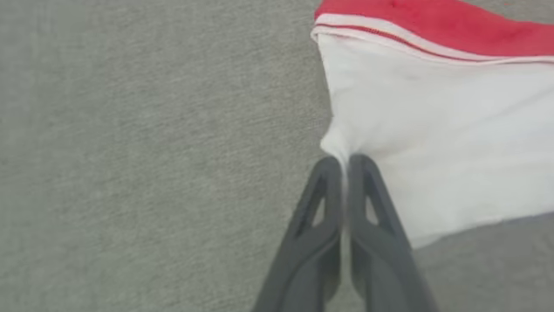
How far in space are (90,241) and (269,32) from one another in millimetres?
136

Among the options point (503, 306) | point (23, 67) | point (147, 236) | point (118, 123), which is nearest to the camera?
point (503, 306)

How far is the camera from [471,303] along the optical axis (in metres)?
0.18

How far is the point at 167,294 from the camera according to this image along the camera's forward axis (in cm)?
20.4

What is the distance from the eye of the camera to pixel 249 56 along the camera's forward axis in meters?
0.24

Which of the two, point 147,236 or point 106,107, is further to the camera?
point 106,107

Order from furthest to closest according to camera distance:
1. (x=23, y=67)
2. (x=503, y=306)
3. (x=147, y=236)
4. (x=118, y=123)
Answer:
(x=23, y=67)
(x=118, y=123)
(x=147, y=236)
(x=503, y=306)

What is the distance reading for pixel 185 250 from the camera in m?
0.21

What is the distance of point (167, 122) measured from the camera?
9.10 inches

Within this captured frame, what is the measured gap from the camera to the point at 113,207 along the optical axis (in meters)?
0.22

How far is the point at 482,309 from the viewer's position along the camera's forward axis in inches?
6.93

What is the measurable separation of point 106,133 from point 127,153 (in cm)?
1.7

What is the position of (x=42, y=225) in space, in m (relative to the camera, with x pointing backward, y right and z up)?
(-0.227, -0.110, -0.033)

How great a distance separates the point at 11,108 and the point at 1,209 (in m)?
0.06

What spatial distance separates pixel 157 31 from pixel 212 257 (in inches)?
5.15

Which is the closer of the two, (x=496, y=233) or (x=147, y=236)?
(x=496, y=233)

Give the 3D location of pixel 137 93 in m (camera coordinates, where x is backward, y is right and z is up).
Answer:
(-0.241, -0.072, 0.033)

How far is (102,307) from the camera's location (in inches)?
8.21

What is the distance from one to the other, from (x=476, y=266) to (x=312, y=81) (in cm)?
12.1

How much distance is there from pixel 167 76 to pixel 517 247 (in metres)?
0.20

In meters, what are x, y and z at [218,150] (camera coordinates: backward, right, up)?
(-0.220, -0.028, 0.003)

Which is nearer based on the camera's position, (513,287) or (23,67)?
(513,287)

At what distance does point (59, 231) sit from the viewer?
224mm
